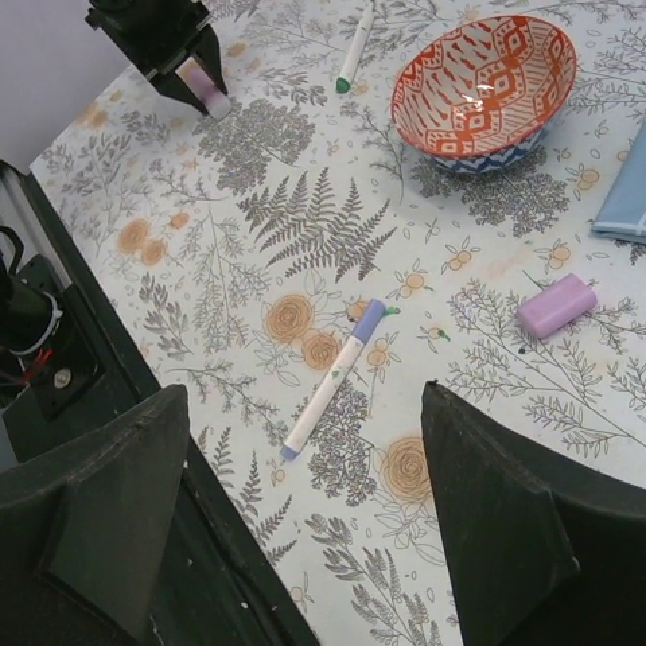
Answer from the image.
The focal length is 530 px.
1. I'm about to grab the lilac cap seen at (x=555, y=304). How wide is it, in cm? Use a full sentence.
The breadth of the lilac cap seen at (x=555, y=304) is about 2 centimetres.
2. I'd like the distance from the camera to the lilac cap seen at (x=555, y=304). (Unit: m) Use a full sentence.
The distance from the camera to the lilac cap seen at (x=555, y=304) is 0.30 metres.
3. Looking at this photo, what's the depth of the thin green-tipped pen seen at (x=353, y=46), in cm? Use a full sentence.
The depth of the thin green-tipped pen seen at (x=353, y=46) is 48 centimetres.
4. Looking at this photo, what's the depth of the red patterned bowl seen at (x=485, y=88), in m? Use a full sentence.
The distance from the camera to the red patterned bowl seen at (x=485, y=88) is 0.39 metres.
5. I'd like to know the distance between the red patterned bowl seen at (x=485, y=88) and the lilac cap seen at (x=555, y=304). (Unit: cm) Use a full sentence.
A string stretched from the red patterned bowl seen at (x=485, y=88) to the lilac cap seen at (x=555, y=304) would measure 19 centimetres.
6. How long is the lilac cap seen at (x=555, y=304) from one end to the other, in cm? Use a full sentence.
The maximum extent of the lilac cap seen at (x=555, y=304) is roughly 4 centimetres.
